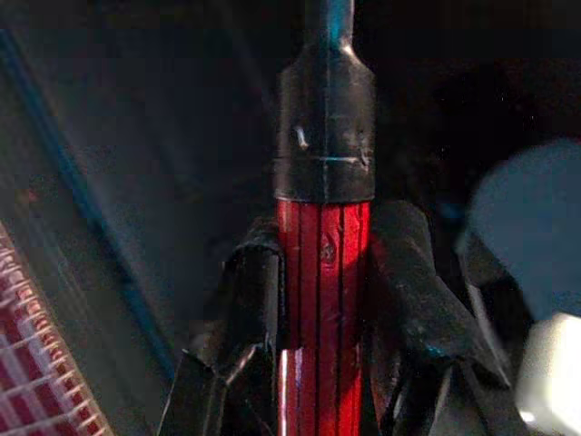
Tell me how far into the scene the red dustpan handle at pixel [320, 273] sits, measured from the camera. Give it in millimeters. -> around 78 millimeters
depth from camera for the point at [210, 329]
Give it in millimeters. -> around 62 millimeters
Depth reading at the point at [381, 420], in millimeters? -> around 66 millimeters
distance from camera to the point at [278, 309], in millimeters? -> around 76 millimeters
How far apart, point to point, are the red dustpan handle at pixel [320, 273] and the point at [210, 329], in millimeters? -> around 26 millimeters
Tell me how far into the scene the point at [290, 137] sits, measured from the camera. Give it in millimeters. -> around 74 millimeters
Estimate the camera's range to the point at [342, 320]. Give it in millimeters. -> around 82 millimeters
Measure the straight-line distance from the point at [384, 223] to the point at [278, 309]. Give it in millimeters. -> around 31 millimeters
